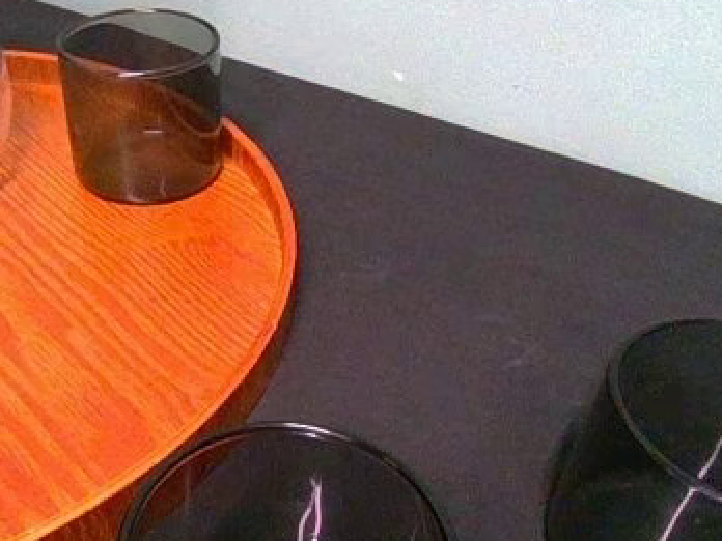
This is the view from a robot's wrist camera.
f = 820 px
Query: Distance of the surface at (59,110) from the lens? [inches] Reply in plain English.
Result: Seen from the camera, the surface at (59,110) lies at a depth of 15.7 in.
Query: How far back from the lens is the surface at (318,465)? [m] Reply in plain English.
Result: The surface at (318,465) has a depth from the camera of 0.183 m.
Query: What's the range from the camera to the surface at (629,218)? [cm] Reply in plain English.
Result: Measured from the camera, the surface at (629,218) is 36.8 cm away.
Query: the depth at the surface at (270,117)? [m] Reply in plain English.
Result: The distance between the lens and the surface at (270,117) is 0.420 m.
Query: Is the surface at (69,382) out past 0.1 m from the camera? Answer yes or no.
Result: yes
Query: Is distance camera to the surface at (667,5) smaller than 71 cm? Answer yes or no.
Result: yes
